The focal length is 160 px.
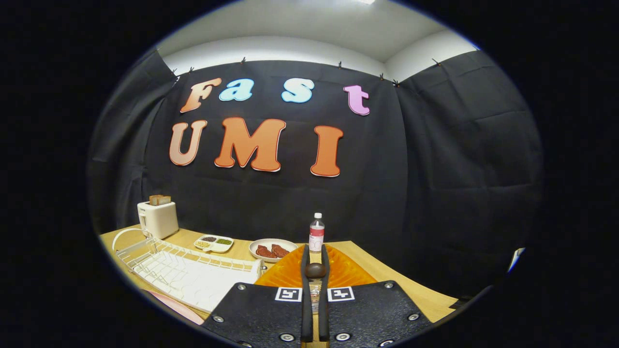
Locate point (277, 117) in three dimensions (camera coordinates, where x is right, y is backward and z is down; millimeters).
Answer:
(-182, -753, -378)

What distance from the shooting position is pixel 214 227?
65.2 centimetres

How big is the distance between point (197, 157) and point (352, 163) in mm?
827

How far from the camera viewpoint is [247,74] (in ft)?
2.43

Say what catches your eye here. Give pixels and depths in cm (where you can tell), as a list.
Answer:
- bench [387, 276]: 35.1 cm
- orange plate [290, 276]
- dish rack [186, 270]
- dark brown spoon [315, 269]
- toaster [158, 218]

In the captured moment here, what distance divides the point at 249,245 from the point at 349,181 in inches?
22.80

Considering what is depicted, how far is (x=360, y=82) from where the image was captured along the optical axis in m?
0.88

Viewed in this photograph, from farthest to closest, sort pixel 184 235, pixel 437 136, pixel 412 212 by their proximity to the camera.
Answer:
pixel 412 212 > pixel 437 136 > pixel 184 235

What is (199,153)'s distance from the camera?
0.67 meters

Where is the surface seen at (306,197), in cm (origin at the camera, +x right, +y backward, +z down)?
(-2.8, -74.8, 9.6)

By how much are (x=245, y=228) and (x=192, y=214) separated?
12.34 inches

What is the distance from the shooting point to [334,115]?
2.658ft

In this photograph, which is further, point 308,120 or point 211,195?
point 308,120

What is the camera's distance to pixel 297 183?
74.5 cm

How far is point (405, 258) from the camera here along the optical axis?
2.361 feet

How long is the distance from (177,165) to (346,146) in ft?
3.13

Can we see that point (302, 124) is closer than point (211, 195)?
No

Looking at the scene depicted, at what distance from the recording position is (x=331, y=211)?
2.510 ft
